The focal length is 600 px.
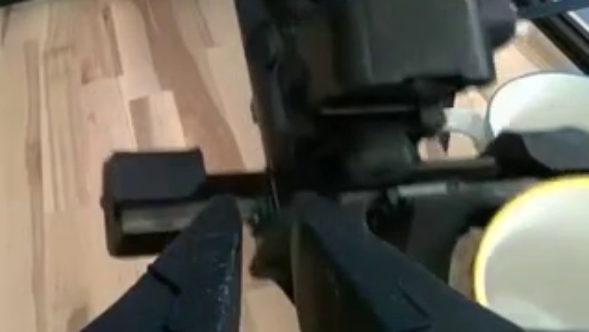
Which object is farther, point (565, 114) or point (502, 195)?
point (565, 114)

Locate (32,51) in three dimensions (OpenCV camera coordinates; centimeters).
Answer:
(-29.0, -12.6, 62.4)

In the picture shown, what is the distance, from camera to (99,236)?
1.555ft

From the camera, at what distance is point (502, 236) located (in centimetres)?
20.0

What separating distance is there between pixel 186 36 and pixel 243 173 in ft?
1.486

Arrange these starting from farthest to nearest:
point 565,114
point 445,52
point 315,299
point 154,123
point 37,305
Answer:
point 154,123, point 37,305, point 565,114, point 445,52, point 315,299

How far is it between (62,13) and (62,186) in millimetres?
260

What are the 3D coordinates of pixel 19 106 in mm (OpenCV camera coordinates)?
(-277, -59, 570)

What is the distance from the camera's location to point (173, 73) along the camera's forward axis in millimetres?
595

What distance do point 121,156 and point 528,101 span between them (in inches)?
10.03

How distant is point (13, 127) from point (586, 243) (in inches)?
19.89

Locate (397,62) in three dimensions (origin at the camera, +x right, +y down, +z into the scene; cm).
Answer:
(2.9, -3.0, 17.6)

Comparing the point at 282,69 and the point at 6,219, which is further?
the point at 6,219

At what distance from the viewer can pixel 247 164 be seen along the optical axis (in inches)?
20.41

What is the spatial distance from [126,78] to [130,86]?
0.012 m

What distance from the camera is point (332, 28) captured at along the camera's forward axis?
0.601 feet

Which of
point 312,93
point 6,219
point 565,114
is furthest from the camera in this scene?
point 6,219

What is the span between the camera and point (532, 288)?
0.213 meters

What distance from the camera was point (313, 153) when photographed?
0.696 feet

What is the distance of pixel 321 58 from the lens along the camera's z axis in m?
0.192

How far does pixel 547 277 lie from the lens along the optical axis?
21.4cm

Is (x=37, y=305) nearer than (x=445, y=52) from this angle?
No

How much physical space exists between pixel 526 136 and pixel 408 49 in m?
0.076
